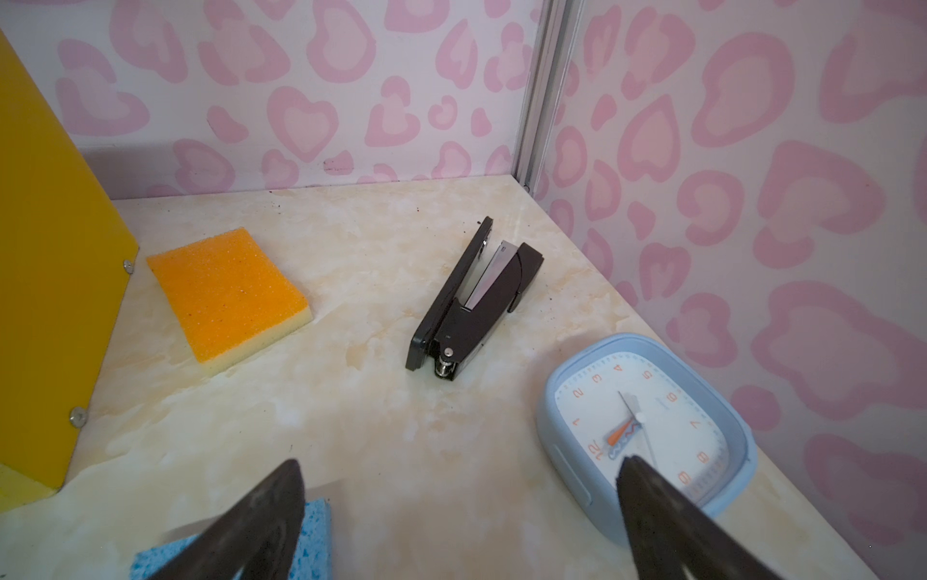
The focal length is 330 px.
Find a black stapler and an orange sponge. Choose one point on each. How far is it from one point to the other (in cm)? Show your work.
Black stapler: at (455, 327), depth ≈ 22.1 cm
Orange sponge: at (239, 307), depth ≈ 22.7 cm
Offset across the image ≈ 15.2 cm
Depth offset = 22.7 - 22.1 = 0.6 cm
Straight-line distance = √(offset across the image² + depth offset²) = √(15.2² + 0.6²) = 15.2 cm
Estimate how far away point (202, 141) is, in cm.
35.4
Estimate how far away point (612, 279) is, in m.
0.39
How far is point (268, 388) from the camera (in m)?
0.21
